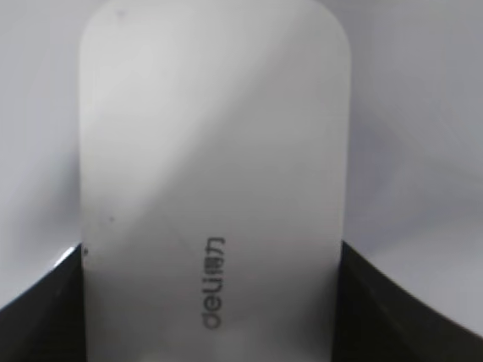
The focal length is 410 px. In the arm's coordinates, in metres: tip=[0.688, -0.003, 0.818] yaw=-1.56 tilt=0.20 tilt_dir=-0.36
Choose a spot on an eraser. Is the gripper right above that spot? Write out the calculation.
Eraser: pixel (212, 193)
Where the gripper would land: (210, 264)
Gap right in the image: about -0.001 m
Gap up in the image: about 0.027 m
Image right, in the arm's axes = (cos(yaw), sin(yaw)) = (cos(-1.56), sin(-1.56)) = (0.011, -1.000)
Image up, in the arm's axes = (-sin(yaw), cos(yaw)) = (1.000, 0.011)
Move = gap right * image right + gap up * image up = -0.001 * (0.011, -1.000) + 0.027 * (1.000, 0.011) = (0.027, 0.001) m
New position = tip + move = (0.688, -0.003) + (0.027, 0.001) = (0.715, -0.002) m
Length of the move = sqrt(0.027^2 + 0.001^2) = 0.027 m
Lined up (within 0.02 m)? 0.027 >= 0.02, so no
